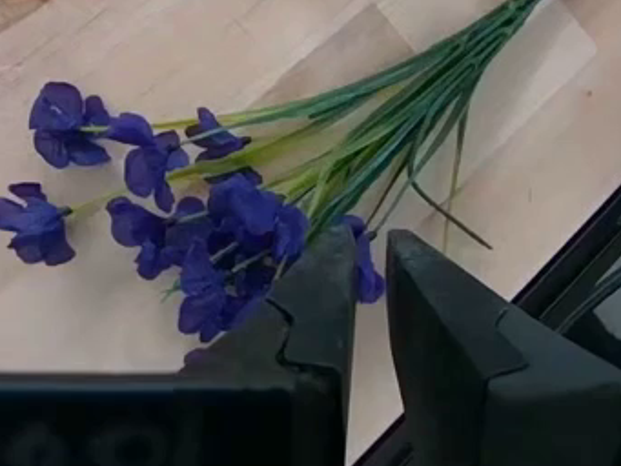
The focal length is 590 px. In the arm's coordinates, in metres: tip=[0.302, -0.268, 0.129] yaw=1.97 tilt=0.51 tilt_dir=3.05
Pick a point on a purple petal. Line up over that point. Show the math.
Purple petal: pixel (57, 108)
Spot straight below the gripper: (268, 234)
Gap right in the image ≈ -0.077 m
Gap up in the image ≈ 0.046 m
Image right, in the arm's axes = (cos(yaw), sin(yaw)) = (cos(1.97), sin(1.97)) = (-0.389, 0.921)
Image up, in the arm's axes = (-sin(yaw), cos(yaw)) = (-0.921, -0.389)
Move = gap right × image right + gap up × image up = -0.077 × (-0.389, 0.921) + 0.046 × (-0.921, -0.389) = (-0.012, -0.089) m
Goal = tip + move = (0.302, -0.268) + (-0.012, -0.089) = (0.290, -0.357) m
Length of the move = √((-0.012)² + (-0.089)²) = 0.090 m
Lined up to begin with (within 0.02 m)? 0.090 ≥ 0.02, so no
